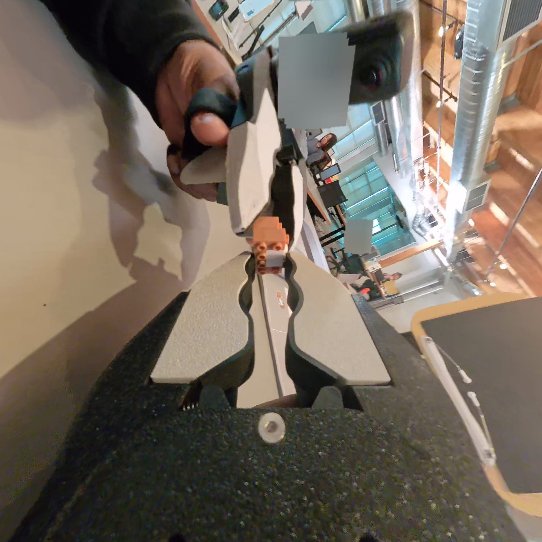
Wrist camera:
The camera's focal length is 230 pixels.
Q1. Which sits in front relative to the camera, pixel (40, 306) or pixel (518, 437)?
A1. Pixel (40, 306)

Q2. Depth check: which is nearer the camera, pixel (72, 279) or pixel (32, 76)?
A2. Pixel (72, 279)

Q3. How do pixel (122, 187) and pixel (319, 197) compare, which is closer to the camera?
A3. Pixel (122, 187)

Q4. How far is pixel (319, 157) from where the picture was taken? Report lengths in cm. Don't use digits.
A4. Three hundred fifty-eight centimetres

